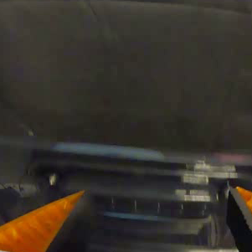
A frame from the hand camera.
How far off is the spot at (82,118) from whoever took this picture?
About 24.7 in

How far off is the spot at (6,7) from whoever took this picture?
About 18.2 in

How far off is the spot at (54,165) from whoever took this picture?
About 8.9 in

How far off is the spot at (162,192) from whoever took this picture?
About 8.6 in

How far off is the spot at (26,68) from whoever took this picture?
About 21.7 in

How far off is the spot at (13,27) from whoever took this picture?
About 19.3 in

